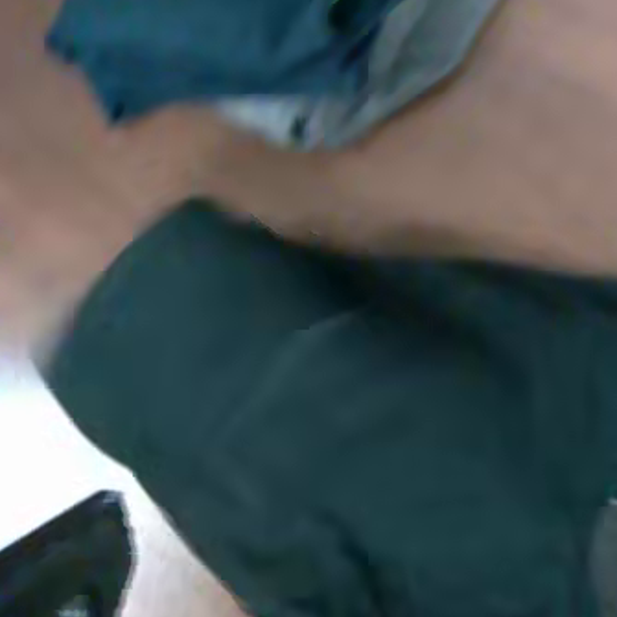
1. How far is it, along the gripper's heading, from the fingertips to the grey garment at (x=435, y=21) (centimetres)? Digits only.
36.3
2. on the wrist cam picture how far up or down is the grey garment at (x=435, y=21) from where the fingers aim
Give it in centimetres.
7.9 up
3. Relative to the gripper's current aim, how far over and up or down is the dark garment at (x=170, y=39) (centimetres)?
13.3 to the left and 6.8 up
